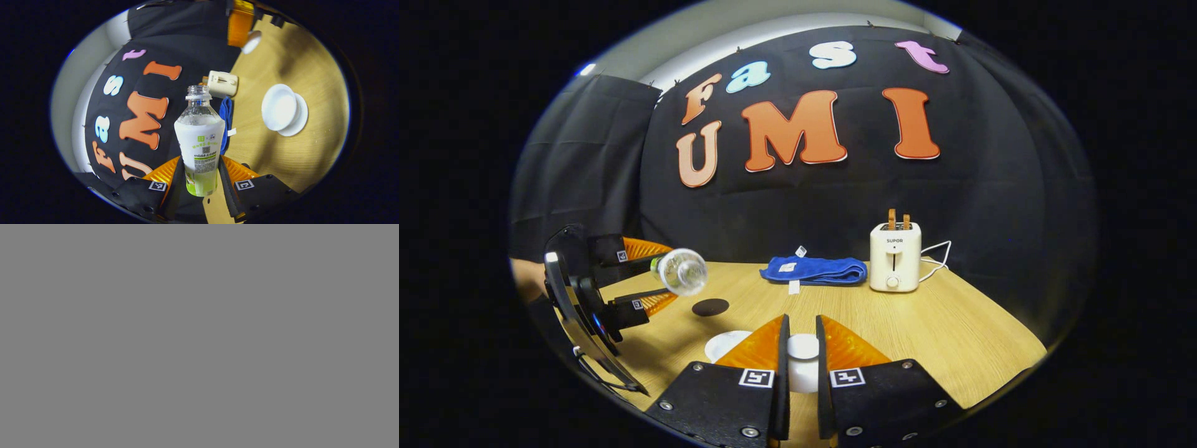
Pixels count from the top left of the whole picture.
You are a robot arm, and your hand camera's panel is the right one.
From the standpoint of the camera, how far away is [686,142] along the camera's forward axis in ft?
2.377

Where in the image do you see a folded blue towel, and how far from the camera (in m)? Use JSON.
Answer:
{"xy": [814, 270], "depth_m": 0.573}

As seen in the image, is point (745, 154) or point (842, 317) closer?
point (842, 317)

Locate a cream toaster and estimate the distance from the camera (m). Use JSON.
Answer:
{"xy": [894, 256], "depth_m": 0.397}

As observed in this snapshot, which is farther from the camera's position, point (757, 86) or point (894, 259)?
point (757, 86)

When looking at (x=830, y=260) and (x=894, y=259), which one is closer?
(x=894, y=259)

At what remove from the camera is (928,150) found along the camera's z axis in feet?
1.543

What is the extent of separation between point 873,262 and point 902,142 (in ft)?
1.362

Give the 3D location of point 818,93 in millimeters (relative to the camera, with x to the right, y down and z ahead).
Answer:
(65, -533, 534)

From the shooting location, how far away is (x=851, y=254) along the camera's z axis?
654 mm

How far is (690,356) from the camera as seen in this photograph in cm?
23.2

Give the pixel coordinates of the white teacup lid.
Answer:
(803, 366)

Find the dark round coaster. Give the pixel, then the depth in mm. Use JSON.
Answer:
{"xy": [710, 306], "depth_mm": 420}

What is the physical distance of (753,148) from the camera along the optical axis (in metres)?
0.656

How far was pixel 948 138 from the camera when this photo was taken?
1.405 feet

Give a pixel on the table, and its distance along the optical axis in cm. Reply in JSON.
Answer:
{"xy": [948, 330], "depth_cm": 22.2}

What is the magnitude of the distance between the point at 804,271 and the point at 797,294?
10.9 centimetres

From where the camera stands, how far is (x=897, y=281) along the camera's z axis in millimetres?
391

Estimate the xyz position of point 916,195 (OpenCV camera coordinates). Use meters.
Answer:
(0.363, -0.118, 0.532)

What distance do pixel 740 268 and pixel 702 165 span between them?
0.509 m

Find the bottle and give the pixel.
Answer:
(681, 271)

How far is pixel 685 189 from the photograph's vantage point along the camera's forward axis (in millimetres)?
766

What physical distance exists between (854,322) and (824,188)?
457 mm
